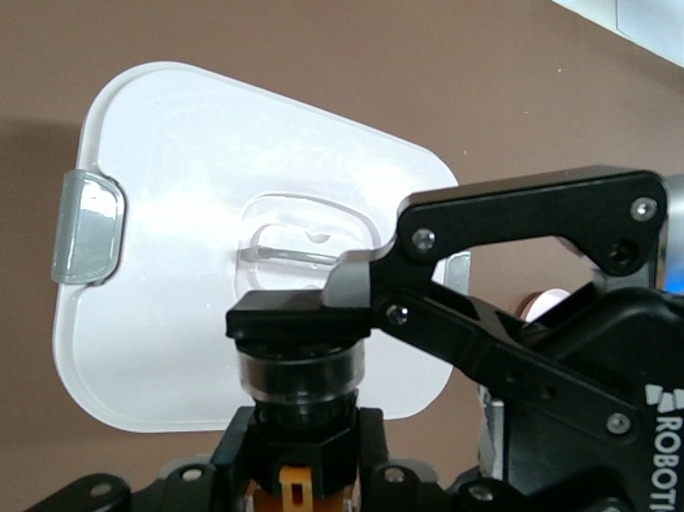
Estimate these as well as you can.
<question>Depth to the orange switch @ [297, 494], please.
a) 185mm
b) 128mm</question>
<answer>b</answer>
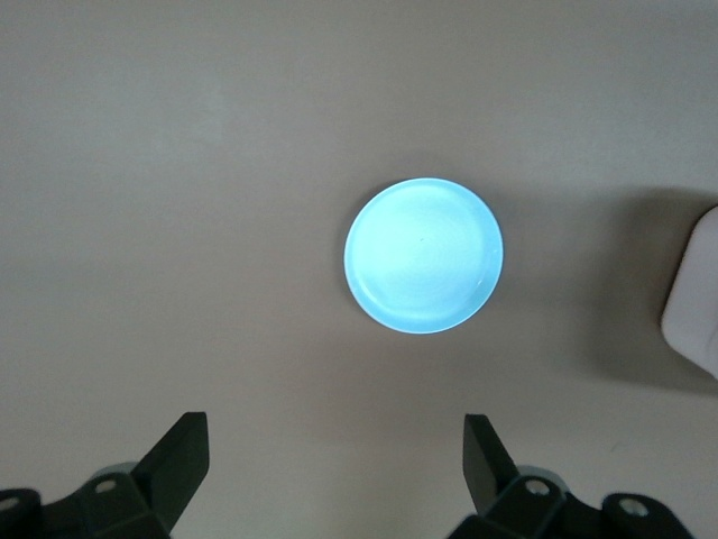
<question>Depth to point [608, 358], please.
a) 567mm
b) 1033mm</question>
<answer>a</answer>
